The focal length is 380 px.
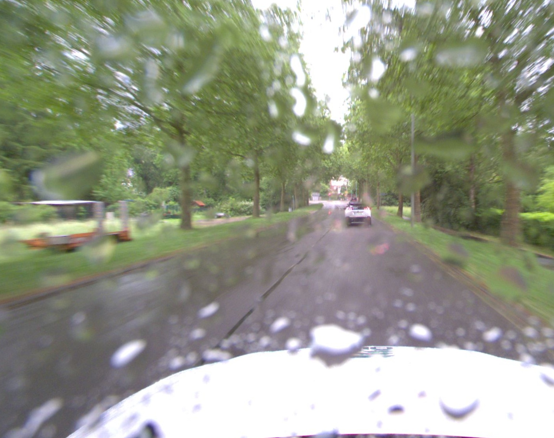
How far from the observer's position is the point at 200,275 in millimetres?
8458

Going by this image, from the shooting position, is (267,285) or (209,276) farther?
(209,276)

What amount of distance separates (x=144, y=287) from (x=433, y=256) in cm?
681

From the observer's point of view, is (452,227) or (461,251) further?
(452,227)

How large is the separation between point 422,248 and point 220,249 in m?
6.47

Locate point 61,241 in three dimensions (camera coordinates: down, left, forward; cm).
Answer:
(98, 978, 2062)

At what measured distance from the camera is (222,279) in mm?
7957

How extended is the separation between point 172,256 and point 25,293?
4.31 metres

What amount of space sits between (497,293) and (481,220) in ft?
94.7

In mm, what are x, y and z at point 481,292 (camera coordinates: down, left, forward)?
(1213, -3382, 5817)

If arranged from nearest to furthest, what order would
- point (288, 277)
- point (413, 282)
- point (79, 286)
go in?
point (413, 282) → point (288, 277) → point (79, 286)

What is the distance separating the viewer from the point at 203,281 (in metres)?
7.78

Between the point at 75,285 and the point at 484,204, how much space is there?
3244 cm

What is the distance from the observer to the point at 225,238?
1668 cm

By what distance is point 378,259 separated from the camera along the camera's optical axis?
9.62 m

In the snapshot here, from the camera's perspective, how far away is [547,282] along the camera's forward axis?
18.4ft

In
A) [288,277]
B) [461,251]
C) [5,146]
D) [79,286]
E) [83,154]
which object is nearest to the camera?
[288,277]

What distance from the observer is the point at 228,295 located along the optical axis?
674 cm

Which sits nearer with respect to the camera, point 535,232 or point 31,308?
point 31,308

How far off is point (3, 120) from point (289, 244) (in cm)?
5100

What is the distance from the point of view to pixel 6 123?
48518mm

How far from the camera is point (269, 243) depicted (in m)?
14.6

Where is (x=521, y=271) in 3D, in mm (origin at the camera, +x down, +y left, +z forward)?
(998, -4640, 6485)
